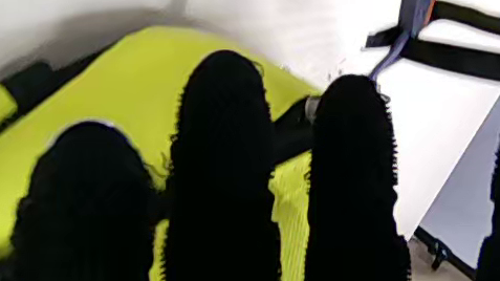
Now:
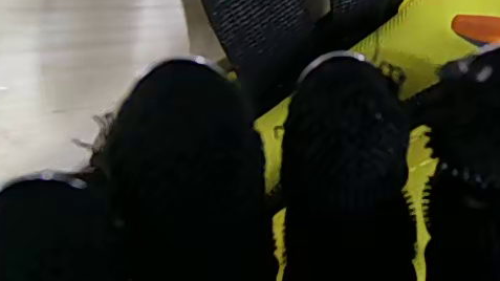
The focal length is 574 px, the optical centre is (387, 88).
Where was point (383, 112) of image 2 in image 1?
moved
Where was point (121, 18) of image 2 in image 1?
out of view
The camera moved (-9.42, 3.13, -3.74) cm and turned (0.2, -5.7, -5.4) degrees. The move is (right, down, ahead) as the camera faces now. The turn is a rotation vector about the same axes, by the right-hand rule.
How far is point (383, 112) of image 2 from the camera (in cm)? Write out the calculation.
In image 1: it moved, so can't triangulate
Estimated depth ≈ 8.2 cm
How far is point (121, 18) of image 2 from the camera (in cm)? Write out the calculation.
In image 1: out of view, so can't triangulate
Estimated depth ≈ 12.4 cm
